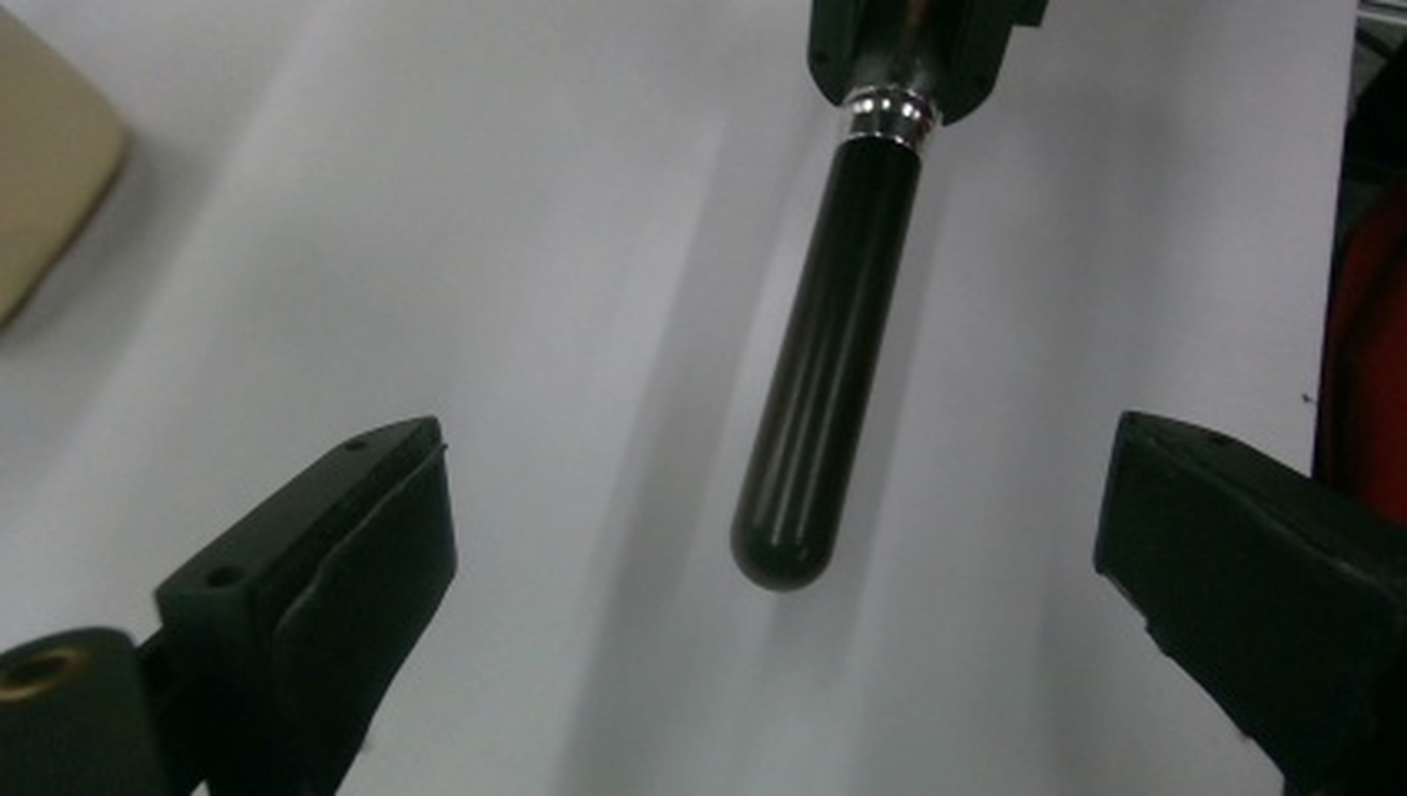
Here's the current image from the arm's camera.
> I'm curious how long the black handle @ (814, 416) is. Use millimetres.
79 millimetres
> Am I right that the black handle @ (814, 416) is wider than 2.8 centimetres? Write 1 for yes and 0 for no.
0
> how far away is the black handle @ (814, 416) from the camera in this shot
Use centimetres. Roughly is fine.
11 centimetres
